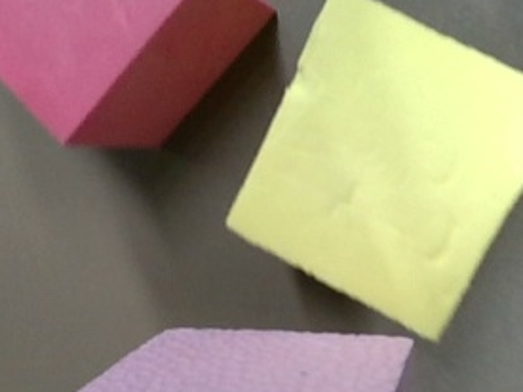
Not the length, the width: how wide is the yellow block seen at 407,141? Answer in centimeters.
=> 5.7
